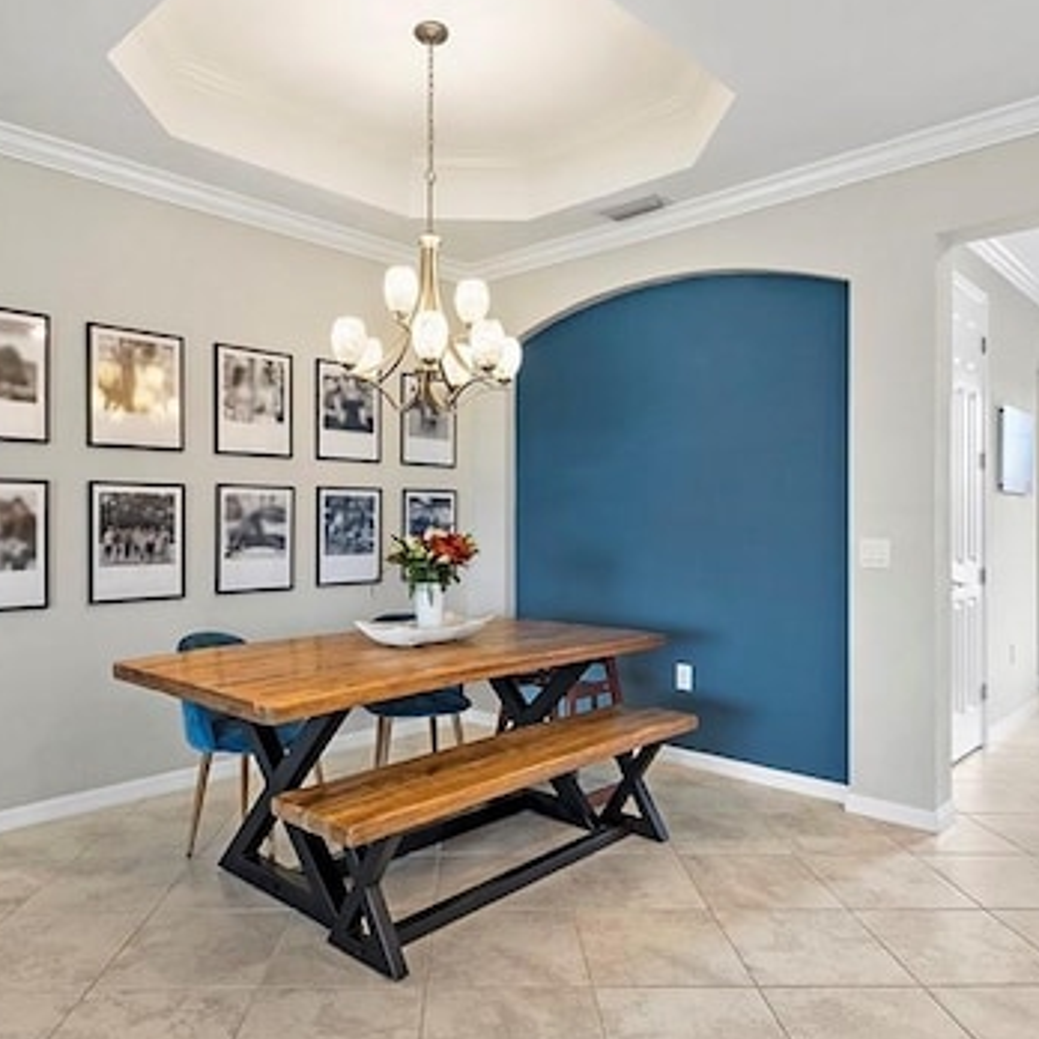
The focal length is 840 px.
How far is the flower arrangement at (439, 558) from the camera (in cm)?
328.7
